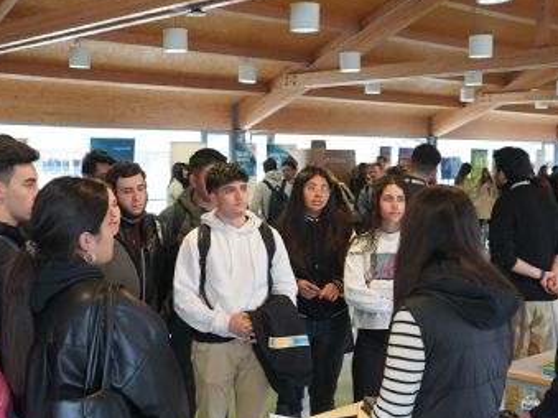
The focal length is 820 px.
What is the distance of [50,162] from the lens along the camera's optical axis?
1201cm

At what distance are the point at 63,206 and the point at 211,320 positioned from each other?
1.47 metres

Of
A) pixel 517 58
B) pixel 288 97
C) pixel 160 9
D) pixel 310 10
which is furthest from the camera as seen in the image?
pixel 288 97

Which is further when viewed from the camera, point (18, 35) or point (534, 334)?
point (18, 35)

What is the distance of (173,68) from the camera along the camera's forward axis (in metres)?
11.8

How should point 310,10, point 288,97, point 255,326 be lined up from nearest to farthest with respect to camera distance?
1. point 255,326
2. point 310,10
3. point 288,97

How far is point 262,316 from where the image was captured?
10.6 ft

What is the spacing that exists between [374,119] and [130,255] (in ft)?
43.0

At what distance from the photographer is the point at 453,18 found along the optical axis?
467 inches

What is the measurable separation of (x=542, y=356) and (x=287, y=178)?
492cm

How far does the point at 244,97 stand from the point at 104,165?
9.46m

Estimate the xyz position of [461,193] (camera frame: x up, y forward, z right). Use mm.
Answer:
(37, 1980, 438)

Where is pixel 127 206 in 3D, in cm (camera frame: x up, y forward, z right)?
(1, 368, -69)

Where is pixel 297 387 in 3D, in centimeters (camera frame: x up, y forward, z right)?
(-74, 337, 7)

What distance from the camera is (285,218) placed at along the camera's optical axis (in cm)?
397

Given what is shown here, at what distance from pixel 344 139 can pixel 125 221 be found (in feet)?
40.9

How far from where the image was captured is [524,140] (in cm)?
1986

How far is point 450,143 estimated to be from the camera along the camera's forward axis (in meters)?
18.4

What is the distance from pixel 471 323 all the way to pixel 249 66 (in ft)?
30.8

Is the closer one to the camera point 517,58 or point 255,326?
point 255,326

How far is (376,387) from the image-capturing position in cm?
360

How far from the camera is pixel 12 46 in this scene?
7356 millimetres

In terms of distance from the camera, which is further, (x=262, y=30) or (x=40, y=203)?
(x=262, y=30)
